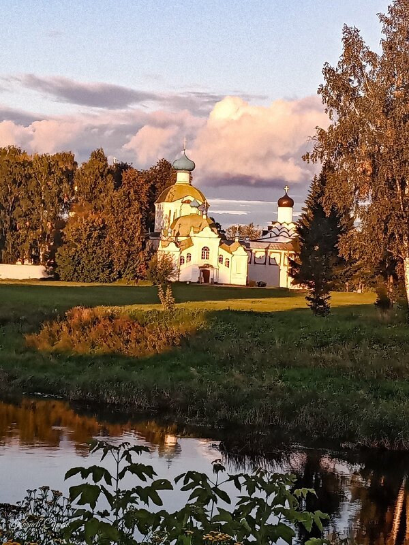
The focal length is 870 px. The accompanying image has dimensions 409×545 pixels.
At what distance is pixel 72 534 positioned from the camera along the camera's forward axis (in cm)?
641

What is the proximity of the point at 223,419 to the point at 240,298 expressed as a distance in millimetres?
39274

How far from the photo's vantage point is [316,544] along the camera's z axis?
6.07 metres

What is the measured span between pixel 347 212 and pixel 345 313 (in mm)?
10032

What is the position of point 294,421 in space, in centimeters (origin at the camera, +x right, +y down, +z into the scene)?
(237, 391, 2283)

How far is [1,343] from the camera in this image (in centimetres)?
3428

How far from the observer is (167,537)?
6449mm

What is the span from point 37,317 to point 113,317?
396 cm

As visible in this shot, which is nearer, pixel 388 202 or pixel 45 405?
pixel 45 405

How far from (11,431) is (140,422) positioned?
369 centimetres

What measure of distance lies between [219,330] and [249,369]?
6186 mm

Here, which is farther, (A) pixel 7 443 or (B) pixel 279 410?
(B) pixel 279 410

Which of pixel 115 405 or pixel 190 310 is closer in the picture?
pixel 115 405

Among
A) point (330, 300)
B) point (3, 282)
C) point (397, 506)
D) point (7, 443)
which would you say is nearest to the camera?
point (397, 506)

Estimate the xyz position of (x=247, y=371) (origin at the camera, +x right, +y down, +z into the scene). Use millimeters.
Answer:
(1408, 3226, 28266)

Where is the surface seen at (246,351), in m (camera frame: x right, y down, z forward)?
(1.49, 2.83, 30.97)

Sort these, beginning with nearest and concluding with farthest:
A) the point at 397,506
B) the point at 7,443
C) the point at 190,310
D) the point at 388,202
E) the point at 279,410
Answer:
the point at 397,506 → the point at 7,443 → the point at 279,410 → the point at 388,202 → the point at 190,310

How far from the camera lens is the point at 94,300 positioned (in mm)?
50156

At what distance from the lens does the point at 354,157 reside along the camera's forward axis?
3203 centimetres

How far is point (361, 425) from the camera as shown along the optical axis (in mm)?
22062

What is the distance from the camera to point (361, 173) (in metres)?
31.5

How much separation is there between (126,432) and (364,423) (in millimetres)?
6031

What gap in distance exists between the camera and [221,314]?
38719 mm
